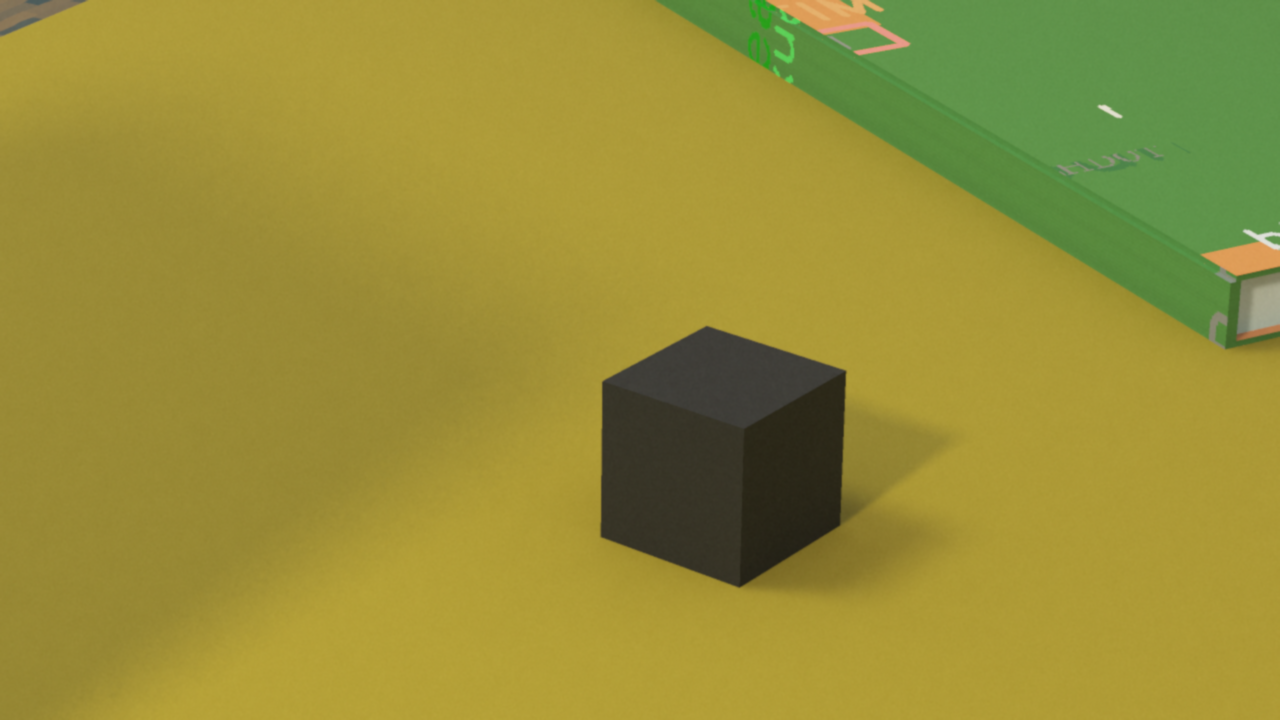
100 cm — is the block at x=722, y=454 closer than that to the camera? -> Yep
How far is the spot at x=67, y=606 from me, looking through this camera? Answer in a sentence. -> The estimated depth of the spot at x=67, y=606 from the camera is 49.9 cm.
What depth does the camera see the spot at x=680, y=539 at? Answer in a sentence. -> In this image, the depth of the spot at x=680, y=539 is roughly 51.0 cm.
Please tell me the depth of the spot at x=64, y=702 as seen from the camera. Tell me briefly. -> The depth at the spot at x=64, y=702 is 47.6 cm.
